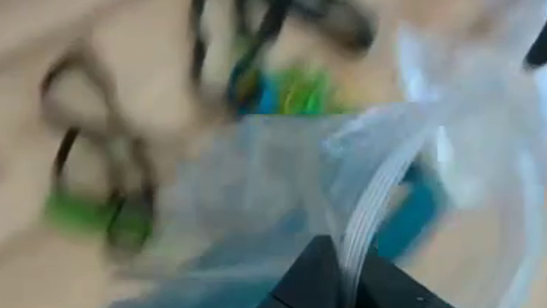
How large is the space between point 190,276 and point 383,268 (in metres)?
0.24

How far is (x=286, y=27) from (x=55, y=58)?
0.19 metres

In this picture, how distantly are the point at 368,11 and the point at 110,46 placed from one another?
0.25 meters

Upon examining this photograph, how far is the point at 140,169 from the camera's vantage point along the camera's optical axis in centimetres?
33.2

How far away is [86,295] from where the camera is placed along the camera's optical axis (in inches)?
11.26

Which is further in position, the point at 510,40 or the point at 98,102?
the point at 510,40

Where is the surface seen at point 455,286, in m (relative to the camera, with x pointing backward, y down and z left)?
(-0.361, 0.101, -0.139)

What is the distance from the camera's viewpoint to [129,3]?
1.294 ft

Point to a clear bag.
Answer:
[286, 197]

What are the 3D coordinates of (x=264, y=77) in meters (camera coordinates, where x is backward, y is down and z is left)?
(-0.372, -0.058, 0.007)

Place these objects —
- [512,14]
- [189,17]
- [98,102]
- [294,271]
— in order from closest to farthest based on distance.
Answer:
[294,271], [98,102], [189,17], [512,14]

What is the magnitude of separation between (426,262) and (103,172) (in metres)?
0.24

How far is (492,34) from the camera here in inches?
20.15

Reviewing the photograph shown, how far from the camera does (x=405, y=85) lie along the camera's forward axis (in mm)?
442

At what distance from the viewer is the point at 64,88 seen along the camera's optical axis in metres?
0.34

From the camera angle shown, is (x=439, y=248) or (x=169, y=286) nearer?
(x=169, y=286)

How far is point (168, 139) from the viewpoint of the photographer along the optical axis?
13.72 inches

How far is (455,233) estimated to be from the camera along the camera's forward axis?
383 millimetres
